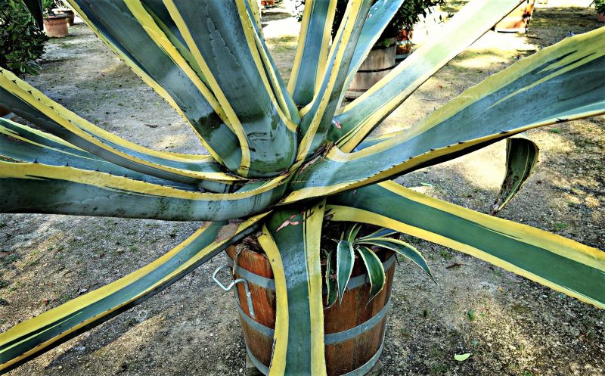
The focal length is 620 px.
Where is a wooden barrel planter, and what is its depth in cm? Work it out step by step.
Position in the image: (373, 68)
Opposite edges: (348, 98), (396, 38)
Apparent size = √((396 - 348)² + (98 - 38)²) = 77 px
True size ≈ 58.1 cm
Distance = focal length · true size / apparent size = 620 · 58.1 / 77 = 467.8 cm
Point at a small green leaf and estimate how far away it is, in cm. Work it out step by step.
Position in the image: (400, 250)
Opposite edges: (364, 238), (434, 279)
Apparent size = √((434 - 364)² + (279 - 238)²) = 81 px
True size ≈ 24.0 cm
Distance = focal length · true size / apparent size = 620 · 24.0 / 81 = 183.7 cm
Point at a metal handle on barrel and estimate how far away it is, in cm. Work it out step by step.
Position in the image: (234, 284)
Opposite edges: (216, 268), (254, 316)
Apparent size = √((254 - 216)² + (316 - 268)²) = 61 px
True size ≈ 19.5 cm
Distance = focal length · true size / apparent size = 620 · 19.5 / 61 = 198.2 cm
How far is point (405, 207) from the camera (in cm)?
178.2
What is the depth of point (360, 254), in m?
1.825
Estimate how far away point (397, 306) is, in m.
2.647
